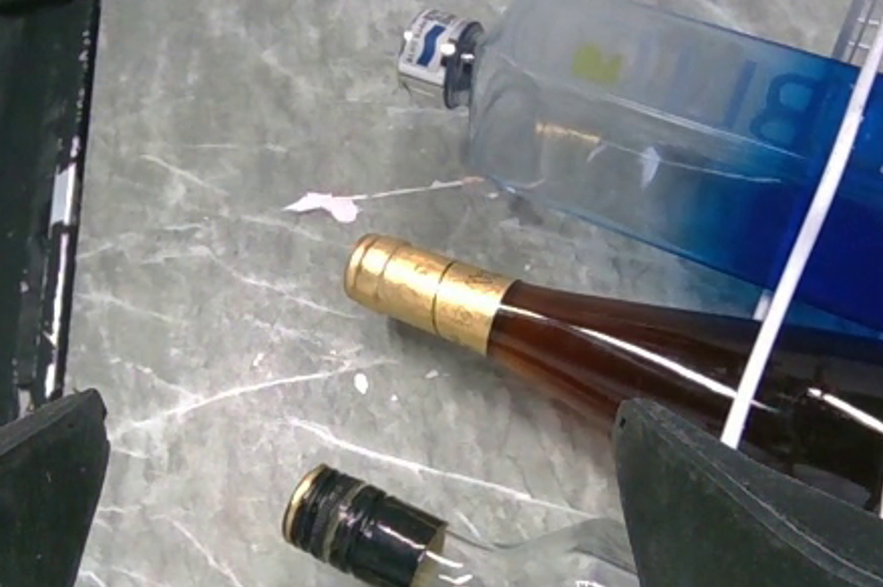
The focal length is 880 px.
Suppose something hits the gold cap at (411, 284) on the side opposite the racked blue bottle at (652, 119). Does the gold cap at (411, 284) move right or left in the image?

Right

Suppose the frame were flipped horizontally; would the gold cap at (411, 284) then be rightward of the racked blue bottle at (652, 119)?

Yes

